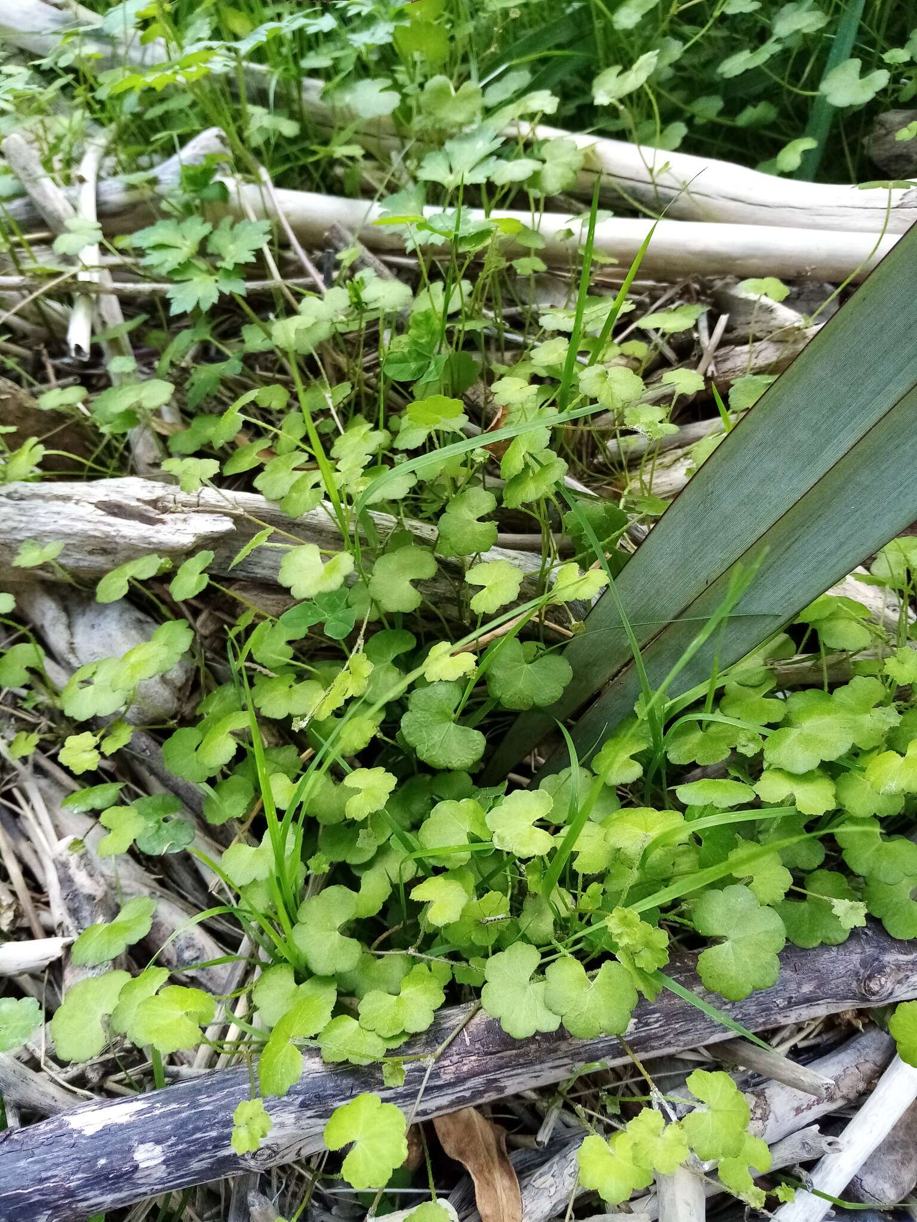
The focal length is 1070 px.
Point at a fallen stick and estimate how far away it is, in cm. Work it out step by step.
Location: (612, 237)
Edge pixels: (220, 208), (880, 257)
Size in pixels = sqrt((880 - 220)**2 + (257 - 208)**2) = 662 px
Actual size ~ 47.0 cm
Depth = focal length * actual size / size in pixels = 1070 * 47.0 / 662 = 76.0 cm
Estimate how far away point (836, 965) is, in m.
0.53
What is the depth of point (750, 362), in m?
0.72
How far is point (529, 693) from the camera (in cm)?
56.9
